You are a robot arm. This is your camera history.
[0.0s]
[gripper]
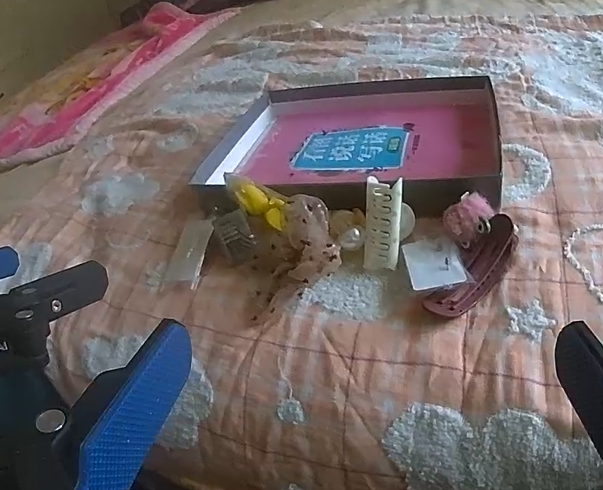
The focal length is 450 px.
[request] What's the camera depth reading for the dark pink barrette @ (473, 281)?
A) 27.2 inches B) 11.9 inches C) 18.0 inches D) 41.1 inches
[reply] B) 11.9 inches
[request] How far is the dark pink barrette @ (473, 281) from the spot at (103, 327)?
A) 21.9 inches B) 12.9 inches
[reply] B) 12.9 inches
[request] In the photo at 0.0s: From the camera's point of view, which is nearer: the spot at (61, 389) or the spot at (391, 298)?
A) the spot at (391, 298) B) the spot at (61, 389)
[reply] A) the spot at (391, 298)
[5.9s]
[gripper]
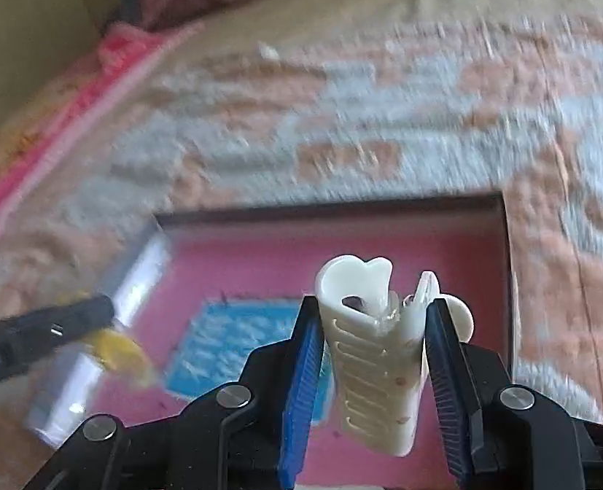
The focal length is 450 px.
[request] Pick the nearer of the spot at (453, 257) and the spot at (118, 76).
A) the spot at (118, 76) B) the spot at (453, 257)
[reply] B) the spot at (453, 257)
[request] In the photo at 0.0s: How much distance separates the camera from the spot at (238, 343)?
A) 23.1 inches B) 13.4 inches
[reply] B) 13.4 inches
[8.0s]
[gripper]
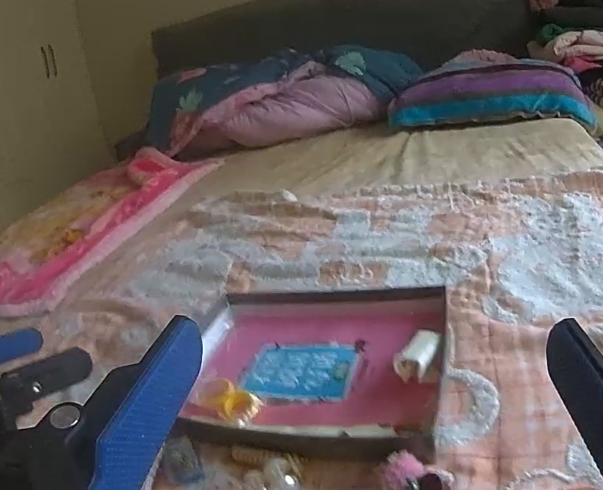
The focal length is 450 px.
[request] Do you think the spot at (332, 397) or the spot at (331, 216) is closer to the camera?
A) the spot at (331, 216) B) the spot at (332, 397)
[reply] B) the spot at (332, 397)
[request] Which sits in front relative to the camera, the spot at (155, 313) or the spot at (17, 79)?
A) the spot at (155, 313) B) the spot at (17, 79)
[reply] A) the spot at (155, 313)
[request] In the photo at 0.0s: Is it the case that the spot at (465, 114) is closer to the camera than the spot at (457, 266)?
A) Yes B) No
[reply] B) No
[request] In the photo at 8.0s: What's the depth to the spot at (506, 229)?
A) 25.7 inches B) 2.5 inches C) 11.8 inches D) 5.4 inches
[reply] A) 25.7 inches
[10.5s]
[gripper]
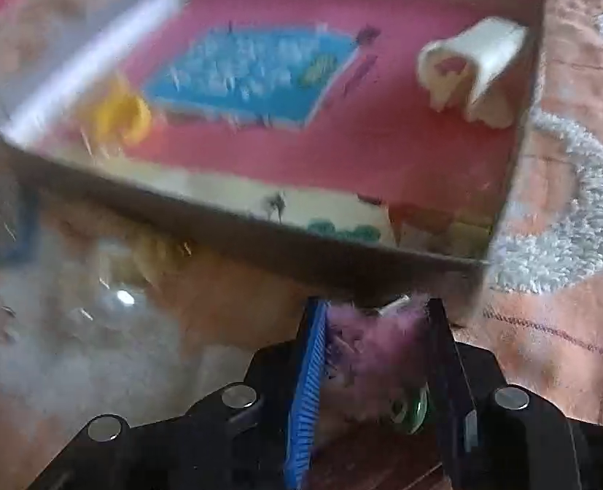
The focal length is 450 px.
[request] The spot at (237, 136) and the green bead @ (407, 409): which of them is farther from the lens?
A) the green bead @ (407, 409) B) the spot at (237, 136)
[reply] B) the spot at (237, 136)
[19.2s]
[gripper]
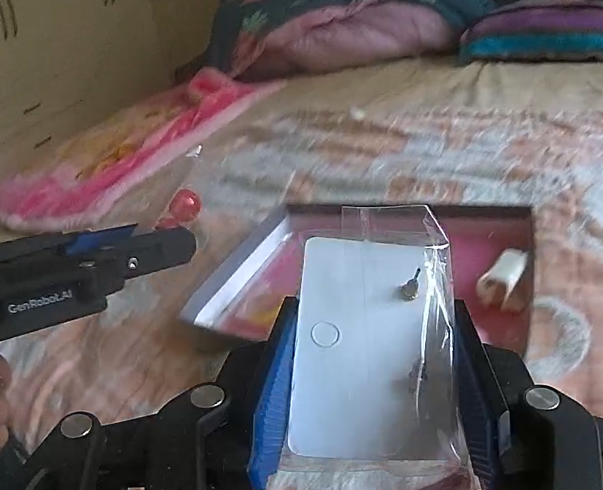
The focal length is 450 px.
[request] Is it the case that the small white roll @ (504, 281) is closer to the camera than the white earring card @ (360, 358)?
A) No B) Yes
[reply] A) No
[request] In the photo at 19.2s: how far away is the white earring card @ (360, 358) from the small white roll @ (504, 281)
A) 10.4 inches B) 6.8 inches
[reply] A) 10.4 inches
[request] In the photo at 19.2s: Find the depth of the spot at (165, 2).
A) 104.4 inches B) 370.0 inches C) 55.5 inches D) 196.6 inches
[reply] A) 104.4 inches
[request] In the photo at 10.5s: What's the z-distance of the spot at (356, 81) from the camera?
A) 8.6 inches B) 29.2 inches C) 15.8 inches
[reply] A) 8.6 inches
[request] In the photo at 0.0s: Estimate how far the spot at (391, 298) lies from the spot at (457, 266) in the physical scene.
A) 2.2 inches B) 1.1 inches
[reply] A) 2.2 inches
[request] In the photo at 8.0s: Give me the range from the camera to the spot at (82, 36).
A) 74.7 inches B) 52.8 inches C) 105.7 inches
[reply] C) 105.7 inches
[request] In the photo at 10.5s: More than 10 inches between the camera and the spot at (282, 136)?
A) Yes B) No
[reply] B) No
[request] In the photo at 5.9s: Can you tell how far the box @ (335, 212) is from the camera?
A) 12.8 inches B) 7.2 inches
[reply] A) 12.8 inches
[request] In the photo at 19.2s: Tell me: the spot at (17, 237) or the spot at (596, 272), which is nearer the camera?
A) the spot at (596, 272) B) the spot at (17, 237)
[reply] A) the spot at (596, 272)
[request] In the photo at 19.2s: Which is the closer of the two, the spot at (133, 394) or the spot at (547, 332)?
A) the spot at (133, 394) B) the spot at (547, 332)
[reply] B) the spot at (547, 332)
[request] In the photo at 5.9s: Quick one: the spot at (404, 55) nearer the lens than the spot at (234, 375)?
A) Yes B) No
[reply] B) No
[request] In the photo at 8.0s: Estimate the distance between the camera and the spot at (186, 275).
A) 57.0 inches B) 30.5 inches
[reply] B) 30.5 inches
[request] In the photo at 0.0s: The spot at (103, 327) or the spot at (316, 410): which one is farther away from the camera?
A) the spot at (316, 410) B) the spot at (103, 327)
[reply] B) the spot at (103, 327)
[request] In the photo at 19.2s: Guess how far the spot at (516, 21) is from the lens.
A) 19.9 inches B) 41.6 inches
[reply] B) 41.6 inches
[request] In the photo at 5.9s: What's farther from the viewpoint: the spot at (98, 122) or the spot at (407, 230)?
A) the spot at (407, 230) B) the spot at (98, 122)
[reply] B) the spot at (98, 122)
